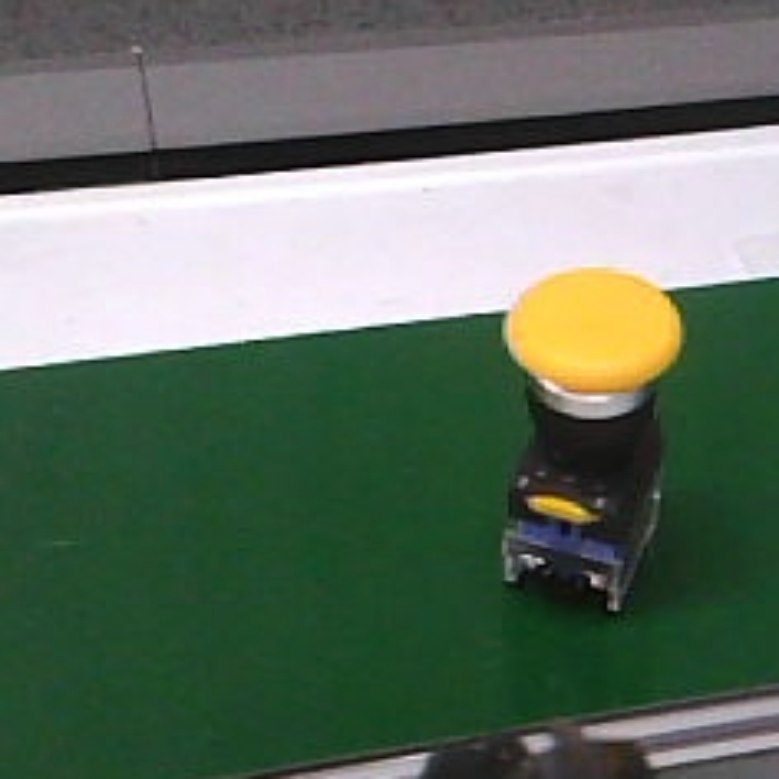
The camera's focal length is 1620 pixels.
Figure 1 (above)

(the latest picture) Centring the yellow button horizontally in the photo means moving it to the left.
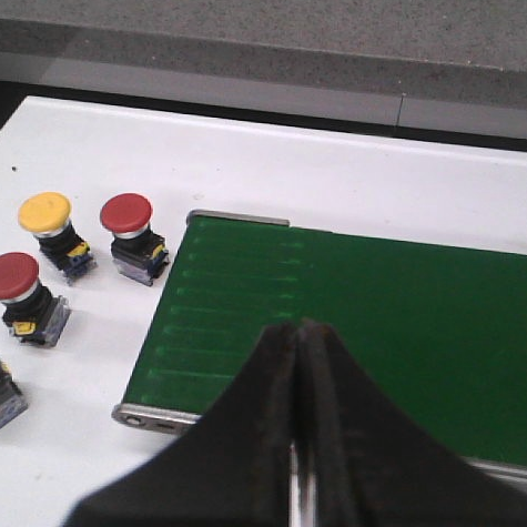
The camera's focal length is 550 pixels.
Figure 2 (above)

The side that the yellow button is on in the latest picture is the left.
